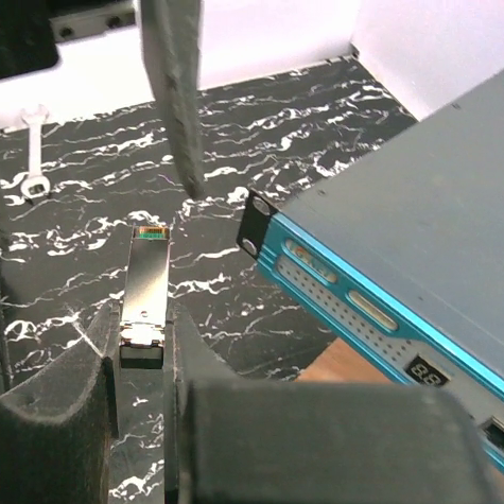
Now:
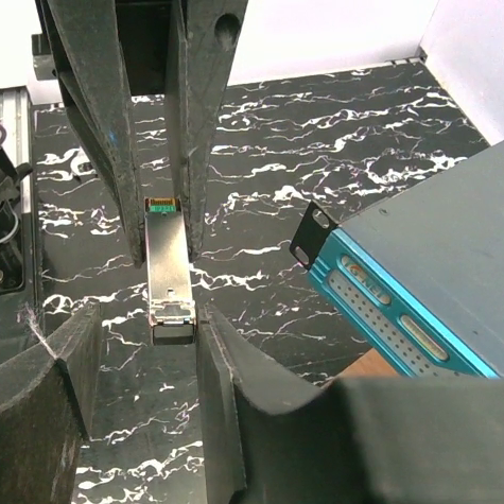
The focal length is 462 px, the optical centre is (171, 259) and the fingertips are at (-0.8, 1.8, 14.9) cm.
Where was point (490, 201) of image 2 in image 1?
[422, 172]
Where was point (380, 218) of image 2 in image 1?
[319, 199]
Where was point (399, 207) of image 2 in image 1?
[336, 187]
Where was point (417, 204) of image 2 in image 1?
[353, 182]
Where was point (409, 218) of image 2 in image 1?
[346, 196]
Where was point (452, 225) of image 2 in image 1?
[388, 198]
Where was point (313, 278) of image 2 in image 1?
[262, 267]
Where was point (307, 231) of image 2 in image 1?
[250, 221]
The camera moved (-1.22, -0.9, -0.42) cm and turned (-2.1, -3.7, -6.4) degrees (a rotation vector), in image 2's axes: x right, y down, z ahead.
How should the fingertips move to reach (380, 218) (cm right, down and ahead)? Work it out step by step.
Match in image 1: (319, 199)
Lens distortion: small
With the camera's turn undone = (319, 199) rotated by (2.1, 3.7, 6.4) degrees = (360, 199)
Disparity in x = 360 - 380 = -20 px
Pixels from centre = 360 - 171 = 189 px
Depth = (focal length × move right - pixels from centre × move ahead) / disparity = (462 × (-1.22) - 189 × (-0.42)) / (-20) = (-563.64 - (-79.38)) / (-20) = -484.26 / (-20) = 24.2 cm
Right of the camera = (x - centre x) × depth / focal length = (380 - 171) × 24.2 / 462 = 10.9 cm
Down from the camera = (y - centre y) × depth / focal length = (218 - 259) × 24.2 / 462 = -2.1 cm
Offset = (right, down, depth) - fingertips = (10.9, -2.1, 24.2) - (-0.8, 1.8, 14.9) = (11.7, -3.9, 9.3) cm
Would the fingertips close on that exact spot? no
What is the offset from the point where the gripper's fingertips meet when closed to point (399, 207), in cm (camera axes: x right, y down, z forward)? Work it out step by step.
Match in image 1: (336, 187)
Lens distortion: small
With the camera's turn undone = (336, 187) rotated by (2.1, 3.7, 6.4) degrees = (380, 189)
Disparity in x = 380 - 399 = -19 px
Pixels from centre = 380 - 171 = 209 px
Depth = (focal length × move right - pixels from centre × move ahead) / disparity = (462 × (-1.22) - 209 × (-0.42)) / (-19) = (-563.64 - (-87.78)) / (-19) = -475.86 / (-19) = 25.0 cm
Right of the camera = (x - centre x) × depth / focal length = (399 - 171) × 25.0 / 462 = 12.3 cm
Down from the camera = (y - centre y) × depth / focal length = (207 - 259) × 25.0 / 462 = -2.8 cm
Offset = (right, down, depth) - fingertips = (12.3, -2.8, 25.0) - (-0.8, 1.8, 14.9) = (13.1, -4.6, 10.1) cm
Would the fingertips close on that exact spot? no
